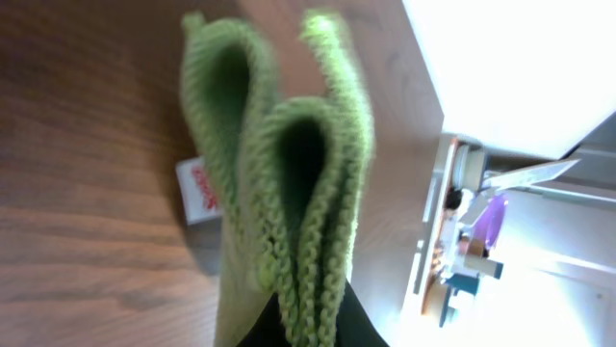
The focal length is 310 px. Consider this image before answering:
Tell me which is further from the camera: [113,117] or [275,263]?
[113,117]

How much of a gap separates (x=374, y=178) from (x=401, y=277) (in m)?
0.434

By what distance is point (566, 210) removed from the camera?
244.3 cm

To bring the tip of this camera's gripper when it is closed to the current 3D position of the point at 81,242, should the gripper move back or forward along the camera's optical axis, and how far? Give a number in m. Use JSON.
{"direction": "forward", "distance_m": 0.037}

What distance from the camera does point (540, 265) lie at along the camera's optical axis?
8.364 ft

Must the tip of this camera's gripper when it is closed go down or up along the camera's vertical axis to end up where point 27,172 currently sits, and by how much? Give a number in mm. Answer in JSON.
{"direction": "up", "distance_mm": 34}

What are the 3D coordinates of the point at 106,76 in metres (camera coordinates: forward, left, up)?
(0.127, 0.084, 0.040)

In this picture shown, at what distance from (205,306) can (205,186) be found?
84 millimetres

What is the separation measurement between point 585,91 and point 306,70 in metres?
0.706

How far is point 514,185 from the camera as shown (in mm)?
1483

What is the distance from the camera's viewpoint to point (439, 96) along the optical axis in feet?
2.637

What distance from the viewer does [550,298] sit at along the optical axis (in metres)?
2.531

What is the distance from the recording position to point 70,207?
12.6 cm

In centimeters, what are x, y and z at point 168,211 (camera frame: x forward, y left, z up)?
(16.6, 7.6, -2.0)

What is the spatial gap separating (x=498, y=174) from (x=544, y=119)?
53.5cm

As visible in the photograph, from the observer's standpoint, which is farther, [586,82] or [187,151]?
[586,82]

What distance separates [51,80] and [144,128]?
39 millimetres

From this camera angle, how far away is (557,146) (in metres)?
1.051

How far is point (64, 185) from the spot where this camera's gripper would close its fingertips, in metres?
0.105

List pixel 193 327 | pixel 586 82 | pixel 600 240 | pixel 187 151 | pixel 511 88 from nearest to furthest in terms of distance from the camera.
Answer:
1. pixel 187 151
2. pixel 193 327
3. pixel 586 82
4. pixel 511 88
5. pixel 600 240

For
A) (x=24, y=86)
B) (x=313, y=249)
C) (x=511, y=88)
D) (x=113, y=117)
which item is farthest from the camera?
(x=511, y=88)

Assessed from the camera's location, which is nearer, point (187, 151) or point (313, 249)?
point (313, 249)

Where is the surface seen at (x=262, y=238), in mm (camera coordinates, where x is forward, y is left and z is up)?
(76, 12, -16)

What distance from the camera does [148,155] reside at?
150 mm

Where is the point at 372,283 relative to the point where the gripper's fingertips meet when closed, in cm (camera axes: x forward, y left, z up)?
(46.1, -11.2, -16.2)

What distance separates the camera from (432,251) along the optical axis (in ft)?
3.775

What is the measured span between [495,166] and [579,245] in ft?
5.786
